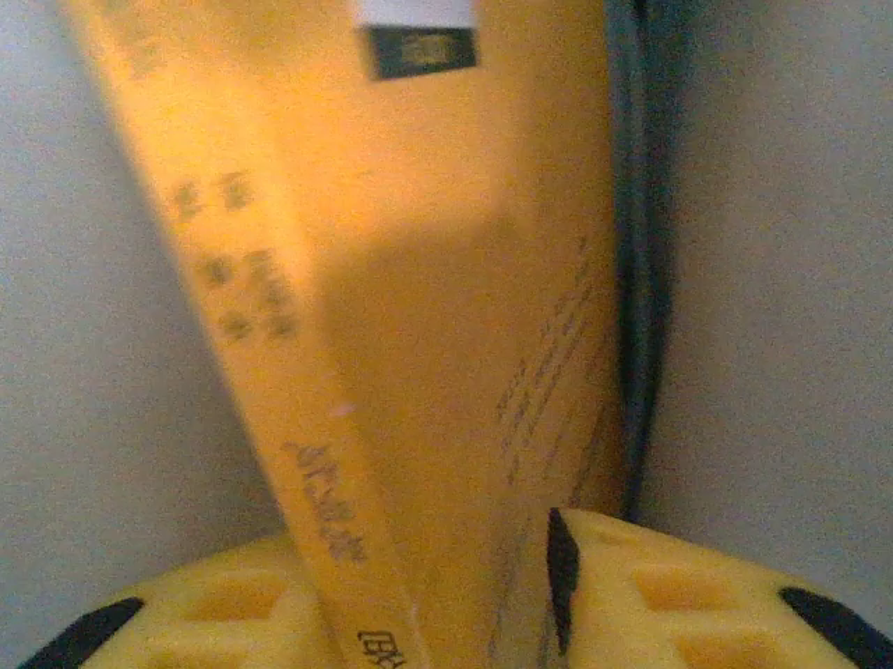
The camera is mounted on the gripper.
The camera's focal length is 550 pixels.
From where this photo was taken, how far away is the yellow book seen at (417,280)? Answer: Its depth is about 7.4 centimetres.
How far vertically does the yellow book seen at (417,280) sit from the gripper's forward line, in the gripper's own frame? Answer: 4.6 centimetres up relative to the gripper axis.
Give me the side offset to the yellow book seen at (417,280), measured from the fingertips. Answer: Best guess: 0.6 centimetres to the left.
